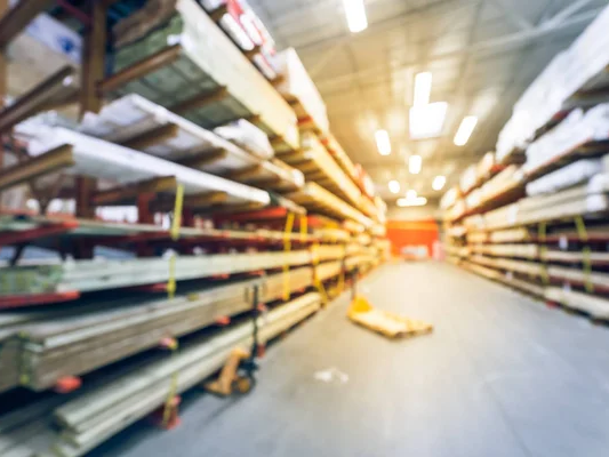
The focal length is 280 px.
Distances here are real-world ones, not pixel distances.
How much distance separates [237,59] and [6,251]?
6.31 meters

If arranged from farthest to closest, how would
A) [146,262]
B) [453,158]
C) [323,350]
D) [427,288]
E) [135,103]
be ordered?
[453,158]
[427,288]
[323,350]
[146,262]
[135,103]

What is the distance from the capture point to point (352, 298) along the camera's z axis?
6912 mm

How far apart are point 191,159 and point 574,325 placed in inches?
269

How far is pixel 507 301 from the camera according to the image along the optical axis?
7283 mm

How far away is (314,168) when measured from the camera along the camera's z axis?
16.8 ft

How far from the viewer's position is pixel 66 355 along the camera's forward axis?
1525 mm

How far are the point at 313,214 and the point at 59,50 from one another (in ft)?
19.4

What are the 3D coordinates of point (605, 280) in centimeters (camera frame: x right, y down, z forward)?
(510, 89, 507)

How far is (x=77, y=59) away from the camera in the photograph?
2405 mm

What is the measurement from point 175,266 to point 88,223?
92 centimetres

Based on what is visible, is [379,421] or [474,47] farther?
[474,47]

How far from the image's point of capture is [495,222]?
982cm

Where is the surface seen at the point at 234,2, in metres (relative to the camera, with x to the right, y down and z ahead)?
(-0.65, -2.09, 2.57)

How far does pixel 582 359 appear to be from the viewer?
371cm

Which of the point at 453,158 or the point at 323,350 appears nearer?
the point at 323,350

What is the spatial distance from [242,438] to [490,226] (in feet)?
35.9

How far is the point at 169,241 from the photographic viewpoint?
3515 millimetres

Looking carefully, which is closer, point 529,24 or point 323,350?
point 323,350

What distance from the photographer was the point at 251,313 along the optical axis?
12.8 ft

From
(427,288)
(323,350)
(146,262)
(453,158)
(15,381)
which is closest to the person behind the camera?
(15,381)

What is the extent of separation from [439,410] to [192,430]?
6.81ft

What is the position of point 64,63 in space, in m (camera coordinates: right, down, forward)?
(-2.18, -1.49, 2.42)
